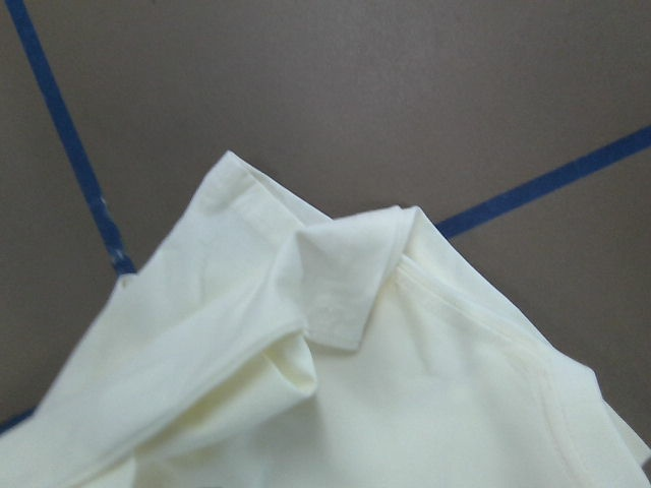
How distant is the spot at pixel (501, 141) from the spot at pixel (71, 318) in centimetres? 24.0
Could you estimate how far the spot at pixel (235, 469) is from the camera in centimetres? 22.4
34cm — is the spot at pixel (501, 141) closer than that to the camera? yes
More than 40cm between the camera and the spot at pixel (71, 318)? no
